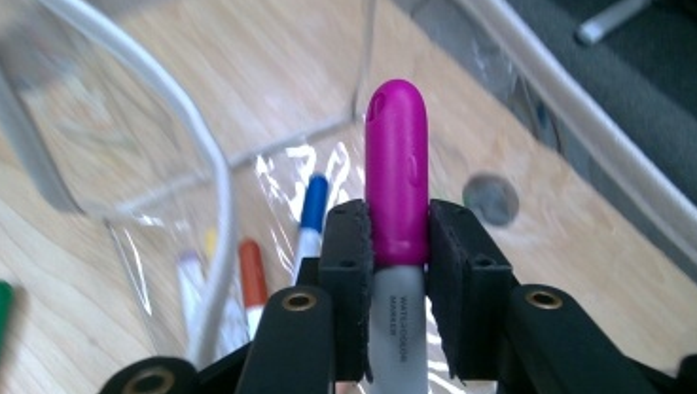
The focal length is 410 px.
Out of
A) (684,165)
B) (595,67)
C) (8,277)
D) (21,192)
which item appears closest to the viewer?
(8,277)

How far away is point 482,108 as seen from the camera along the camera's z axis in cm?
37.3

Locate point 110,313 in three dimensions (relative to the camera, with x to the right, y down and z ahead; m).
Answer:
(-0.147, 0.072, 0.258)

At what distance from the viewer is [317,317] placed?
66 mm

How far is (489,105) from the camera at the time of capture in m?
0.38

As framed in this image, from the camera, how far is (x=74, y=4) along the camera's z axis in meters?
0.10

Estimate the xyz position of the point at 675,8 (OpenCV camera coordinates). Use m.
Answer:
(1.301, -0.751, 1.596)

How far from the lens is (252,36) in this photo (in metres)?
0.37

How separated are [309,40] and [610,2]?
5.516 ft

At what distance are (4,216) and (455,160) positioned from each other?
32.5 cm

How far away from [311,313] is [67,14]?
0.10 metres

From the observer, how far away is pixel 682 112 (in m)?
1.36

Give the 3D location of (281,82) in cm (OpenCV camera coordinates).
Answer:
(-5.6, -9.7, 35.1)

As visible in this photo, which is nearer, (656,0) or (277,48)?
(277,48)

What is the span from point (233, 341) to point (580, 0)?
5.867 ft

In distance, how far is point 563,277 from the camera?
31.4 cm

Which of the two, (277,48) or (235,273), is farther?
(277,48)

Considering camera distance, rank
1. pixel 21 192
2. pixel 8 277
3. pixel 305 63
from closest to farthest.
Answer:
pixel 8 277
pixel 21 192
pixel 305 63

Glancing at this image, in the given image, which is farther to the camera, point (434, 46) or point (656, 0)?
point (656, 0)

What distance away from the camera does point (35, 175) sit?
0.583 feet

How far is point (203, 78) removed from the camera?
341mm

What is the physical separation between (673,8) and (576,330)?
83.70 inches

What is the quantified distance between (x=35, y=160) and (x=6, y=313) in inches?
5.21
